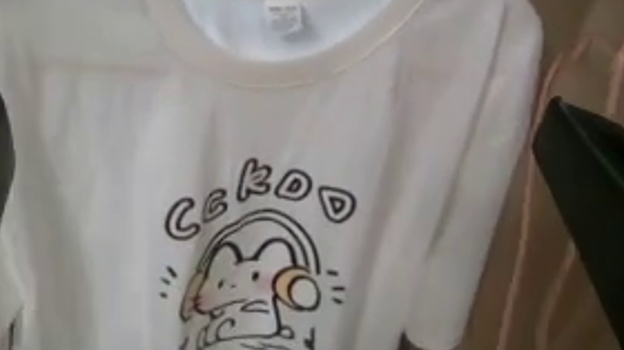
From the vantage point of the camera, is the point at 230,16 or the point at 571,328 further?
the point at 571,328

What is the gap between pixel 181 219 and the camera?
2.043ft

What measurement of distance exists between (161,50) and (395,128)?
192 mm

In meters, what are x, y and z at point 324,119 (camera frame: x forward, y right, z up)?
(0.568, 0.008, 0.043)

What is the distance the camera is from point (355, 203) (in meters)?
0.61

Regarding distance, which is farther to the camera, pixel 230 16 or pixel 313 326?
pixel 313 326

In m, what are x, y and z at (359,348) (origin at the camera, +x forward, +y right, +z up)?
(0.734, 0.046, -0.173)

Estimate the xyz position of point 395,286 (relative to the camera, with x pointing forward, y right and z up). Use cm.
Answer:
(66.4, 7.3, -10.0)

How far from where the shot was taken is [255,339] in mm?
713

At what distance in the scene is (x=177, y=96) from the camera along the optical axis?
0.54 metres

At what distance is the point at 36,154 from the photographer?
1.794 feet

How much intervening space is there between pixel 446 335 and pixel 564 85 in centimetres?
26.2

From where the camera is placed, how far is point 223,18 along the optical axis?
508 millimetres

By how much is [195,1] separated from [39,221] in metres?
0.24

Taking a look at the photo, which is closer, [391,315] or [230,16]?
[230,16]

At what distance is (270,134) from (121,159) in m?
0.12

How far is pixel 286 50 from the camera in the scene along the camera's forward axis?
531 mm

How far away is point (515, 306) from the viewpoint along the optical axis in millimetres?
707

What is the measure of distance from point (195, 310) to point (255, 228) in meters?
0.12

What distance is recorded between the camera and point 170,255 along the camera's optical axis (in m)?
0.64

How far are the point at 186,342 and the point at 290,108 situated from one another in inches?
11.43
